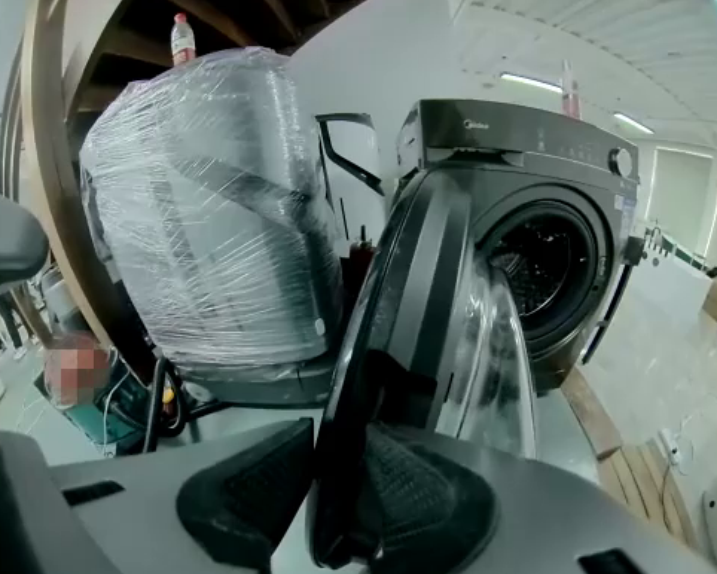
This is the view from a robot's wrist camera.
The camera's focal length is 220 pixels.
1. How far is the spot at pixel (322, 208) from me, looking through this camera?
63.2 cm from the camera.
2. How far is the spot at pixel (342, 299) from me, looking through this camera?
80.8 cm from the camera.
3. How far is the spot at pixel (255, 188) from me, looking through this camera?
44.7 cm from the camera.
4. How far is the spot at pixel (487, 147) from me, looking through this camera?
37.1 cm from the camera.
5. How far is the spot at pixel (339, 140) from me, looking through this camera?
111.1 cm from the camera.
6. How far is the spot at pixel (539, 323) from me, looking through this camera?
57.5 cm from the camera.
